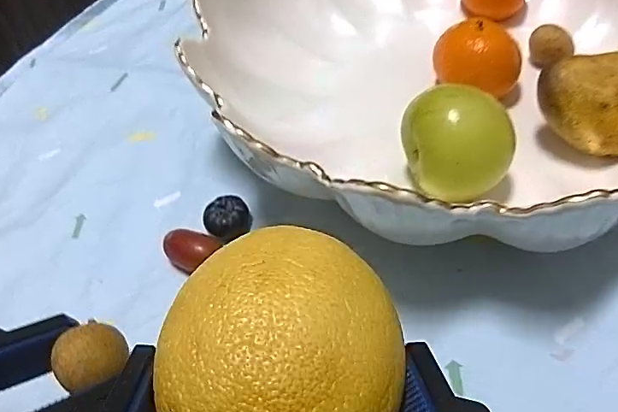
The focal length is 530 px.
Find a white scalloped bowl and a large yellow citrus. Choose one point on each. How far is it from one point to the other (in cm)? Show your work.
White scalloped bowl: pixel (311, 57), depth ≈ 30.2 cm
Large yellow citrus: pixel (278, 369), depth ≈ 8.8 cm
Difference in the image plane ≈ 12.2 cm
Depth difference = 30.2 − 8.8 = 21.4 cm
Straight-line distance = √(difference in the image plane² + depth difference²) = √(12.2² + 21.4²) = 24.6 cm
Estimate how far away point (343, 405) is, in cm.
8.8
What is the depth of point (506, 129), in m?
0.191
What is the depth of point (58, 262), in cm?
24.1
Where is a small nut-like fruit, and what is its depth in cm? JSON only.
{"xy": [88, 354], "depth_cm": 13.2}
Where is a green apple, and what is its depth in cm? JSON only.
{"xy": [453, 131], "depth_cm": 19.0}
